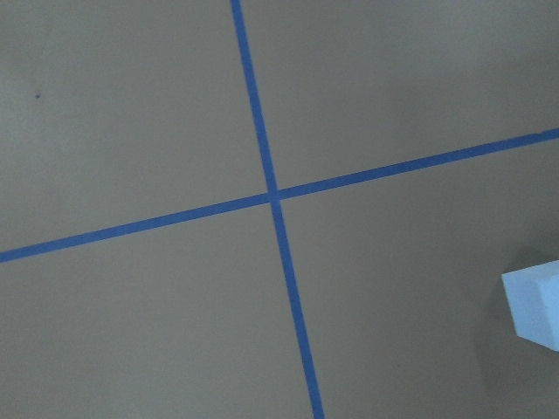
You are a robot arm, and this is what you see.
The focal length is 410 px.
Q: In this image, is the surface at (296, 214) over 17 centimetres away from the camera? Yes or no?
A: Yes.
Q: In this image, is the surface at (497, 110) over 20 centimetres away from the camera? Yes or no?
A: Yes.
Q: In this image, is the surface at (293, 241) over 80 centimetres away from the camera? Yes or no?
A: No.
